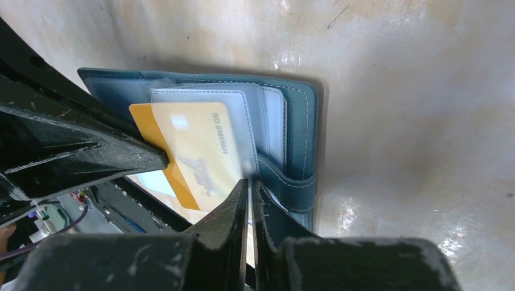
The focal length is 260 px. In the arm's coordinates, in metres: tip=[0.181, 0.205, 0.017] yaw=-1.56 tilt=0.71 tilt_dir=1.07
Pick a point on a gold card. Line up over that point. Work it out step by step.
Gold card: pixel (194, 123)
Spot straight below the gripper: (258, 177)
Error right in the picture ≈ -0.025 m
Error up in the picture ≈ 0.035 m
Picture right, in the arm's axes = (cos(yaw), sin(yaw)) = (cos(-1.56), sin(-1.56)) = (0.011, -1.000)
Picture up, in the arm's axes = (-sin(yaw), cos(yaw)) = (1.000, 0.011)
Move = error right · picture right + error up · picture up = -0.025 · (0.011, -1.000) + 0.035 · (1.000, 0.011) = (0.035, 0.025) m
Goal = tip + move = (0.181, 0.205) + (0.035, 0.025) = (0.216, 0.230) m
Distance to move = √(0.035² + 0.025²) = 0.043 m
Lined up already (within 0.02 m)? 0.043 ≥ 0.02, so no
